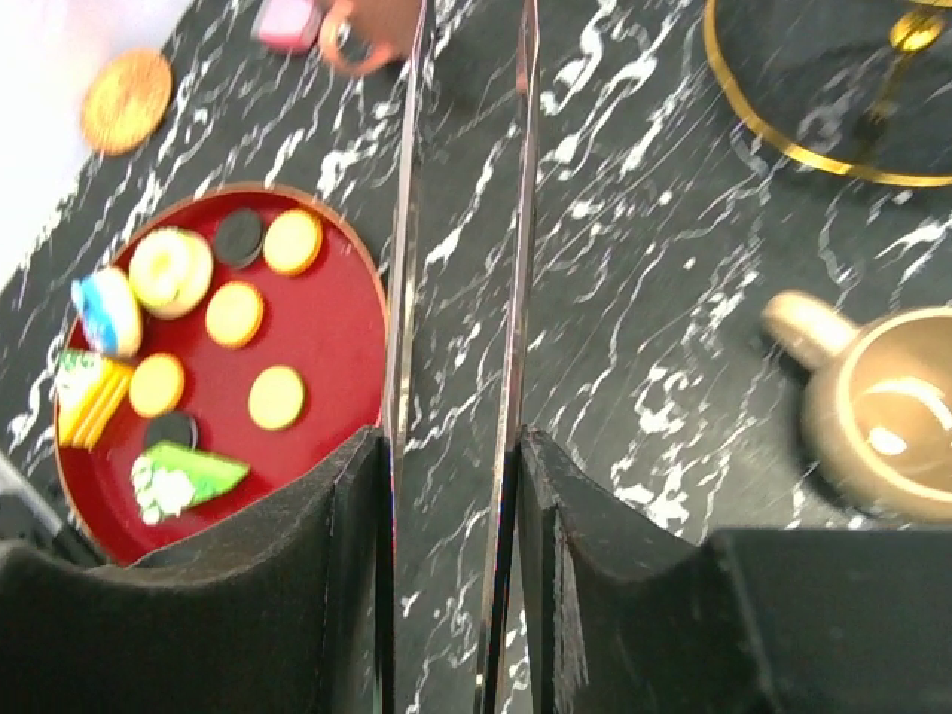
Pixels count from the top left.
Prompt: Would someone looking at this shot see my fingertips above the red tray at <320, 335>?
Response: No

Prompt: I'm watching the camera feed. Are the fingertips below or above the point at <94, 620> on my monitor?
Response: Above

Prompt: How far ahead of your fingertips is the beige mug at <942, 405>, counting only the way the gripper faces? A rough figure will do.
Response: 4 in

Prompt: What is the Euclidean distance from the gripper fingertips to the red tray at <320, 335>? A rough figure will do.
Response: 14 in

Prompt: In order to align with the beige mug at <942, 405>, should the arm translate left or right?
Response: Right

